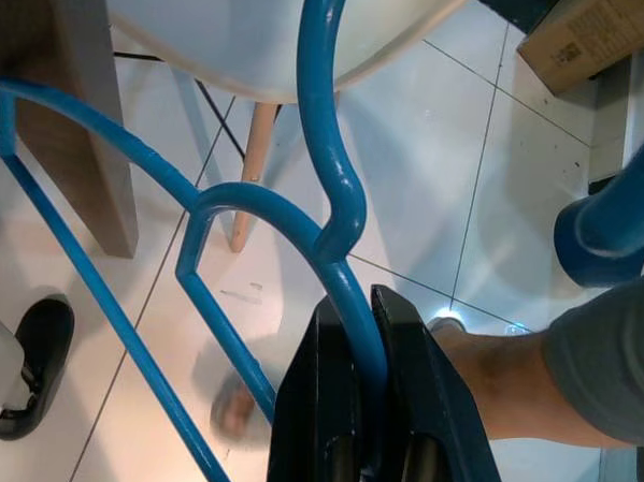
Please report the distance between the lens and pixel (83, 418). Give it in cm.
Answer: Around 61.9 cm.
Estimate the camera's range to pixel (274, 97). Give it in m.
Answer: It's about 0.363 m away.
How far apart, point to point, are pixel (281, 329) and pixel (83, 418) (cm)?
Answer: Around 31.4 cm, point to point.
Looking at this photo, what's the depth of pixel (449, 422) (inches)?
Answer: It's 2.6 in away.
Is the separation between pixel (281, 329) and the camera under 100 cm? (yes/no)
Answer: Yes
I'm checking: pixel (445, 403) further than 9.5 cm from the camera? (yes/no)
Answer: No
